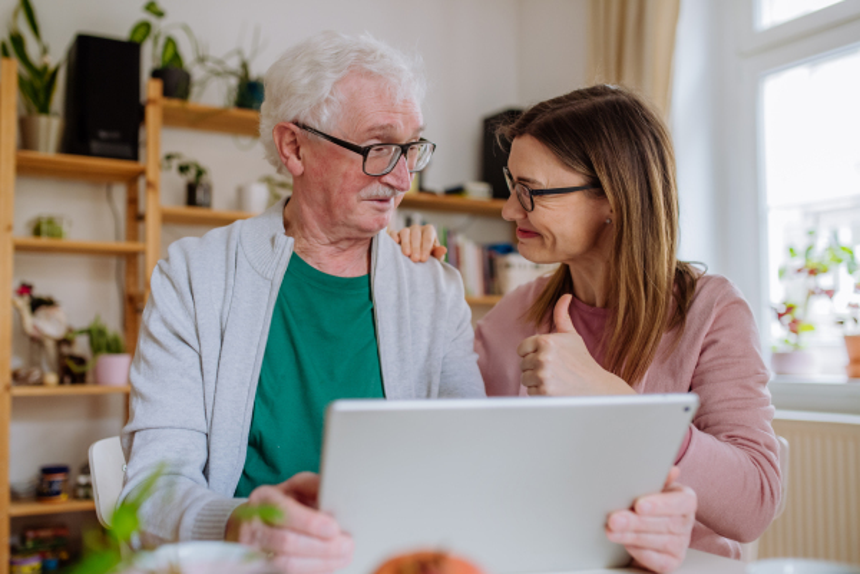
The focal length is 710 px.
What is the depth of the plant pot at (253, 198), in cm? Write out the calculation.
Opposite edges: (254, 181), (254, 214)
Physical size ≈ 14.6 cm
Size in the image = 214 − 181 = 33 px
Depth = focal length × physical size ÷ size in the image = 710 × 14.6 ÷ 33 = 314.1 cm
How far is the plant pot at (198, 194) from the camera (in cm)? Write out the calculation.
Opposite edges: (186, 194), (211, 194)
Physical size ≈ 11.2 cm
Size in the image = 211 − 186 = 25 px
Depth = focal length × physical size ÷ size in the image = 710 × 11.2 ÷ 25 = 318.1 cm
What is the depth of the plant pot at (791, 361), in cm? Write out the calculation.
Opposite edges: (771, 362), (812, 362)
Physical size ≈ 15.8 cm
Size in the image = 812 − 771 = 41 px
Depth = focal length × physical size ÷ size in the image = 710 × 15.8 ÷ 41 = 273.6 cm
